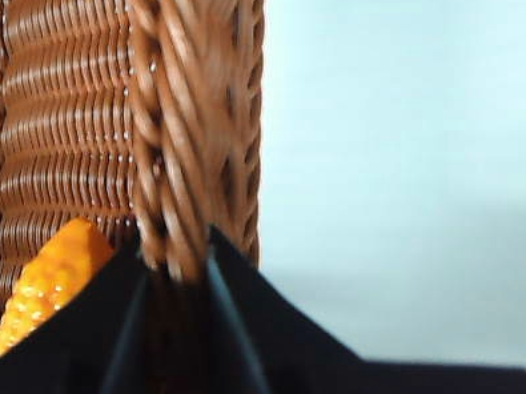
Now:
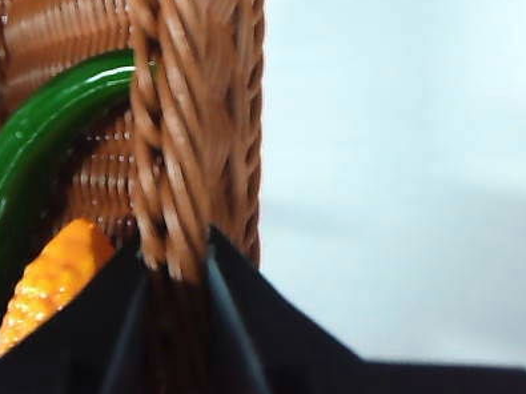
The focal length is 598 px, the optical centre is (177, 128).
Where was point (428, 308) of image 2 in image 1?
hidden
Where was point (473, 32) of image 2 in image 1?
[282, 145]
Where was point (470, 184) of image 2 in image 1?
[286, 275]
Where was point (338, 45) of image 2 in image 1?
hidden
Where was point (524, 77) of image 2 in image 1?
[318, 180]
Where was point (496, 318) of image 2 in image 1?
hidden
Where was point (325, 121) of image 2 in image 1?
hidden
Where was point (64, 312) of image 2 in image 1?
on the gripper
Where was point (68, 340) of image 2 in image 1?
on the gripper
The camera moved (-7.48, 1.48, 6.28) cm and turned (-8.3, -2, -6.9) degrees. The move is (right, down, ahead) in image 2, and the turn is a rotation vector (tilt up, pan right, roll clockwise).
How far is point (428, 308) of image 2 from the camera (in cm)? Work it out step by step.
Match in image 1: hidden, so can't triangulate
Depth by eye: about 28.5 cm
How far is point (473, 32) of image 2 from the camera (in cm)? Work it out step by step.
Match in image 1: (282, 145)
Lens distortion: small
Corrected for the turn = (282, 145) rotated by (8.3, 2, 6.9) degrees = (307, 72)
Parallax in x = 307 - 473 = -166 px
Pixels from centre = 307 - 177 = 130 px
Depth = (focal length * move right - pixels from centre * move ahead) / parallax = (598 * (-7.48) - 130 * 6.28) / (-166) = (-4473.04 - 816.4) / (-166) = -5289.44 / (-166) = 31.9 cm
